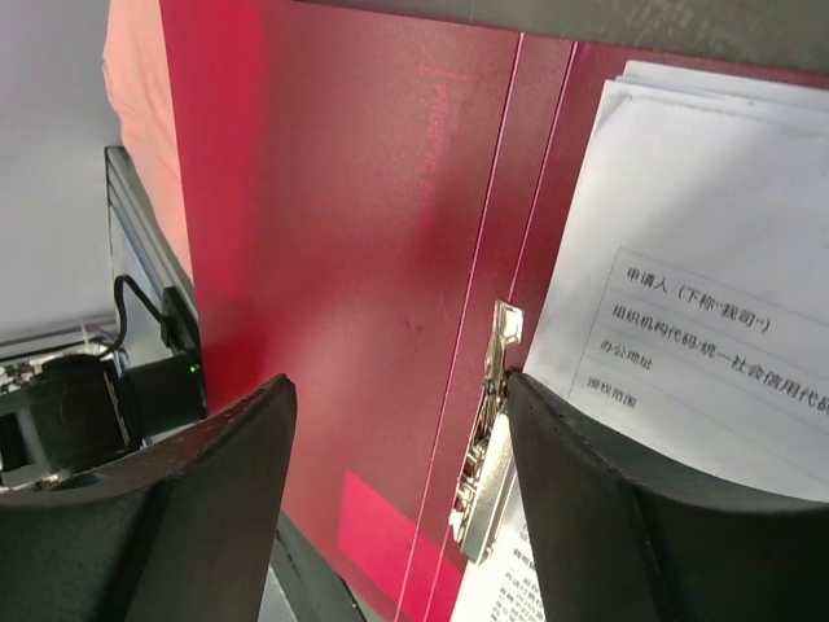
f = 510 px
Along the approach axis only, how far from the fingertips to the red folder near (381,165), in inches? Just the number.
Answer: 3.8
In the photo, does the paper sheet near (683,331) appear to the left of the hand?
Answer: no
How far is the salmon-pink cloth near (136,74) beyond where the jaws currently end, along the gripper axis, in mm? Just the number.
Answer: 288
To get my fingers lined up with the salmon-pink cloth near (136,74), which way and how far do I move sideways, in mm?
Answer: left by 197
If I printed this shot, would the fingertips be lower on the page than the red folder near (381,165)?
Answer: yes
